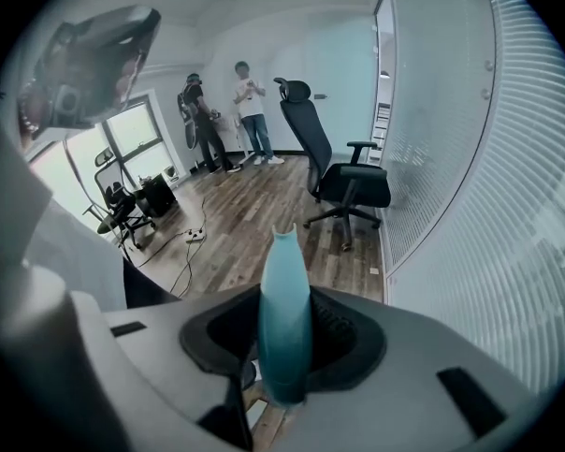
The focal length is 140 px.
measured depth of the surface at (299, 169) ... 213cm
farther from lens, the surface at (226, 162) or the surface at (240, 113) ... the surface at (226, 162)
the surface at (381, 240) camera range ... 105cm
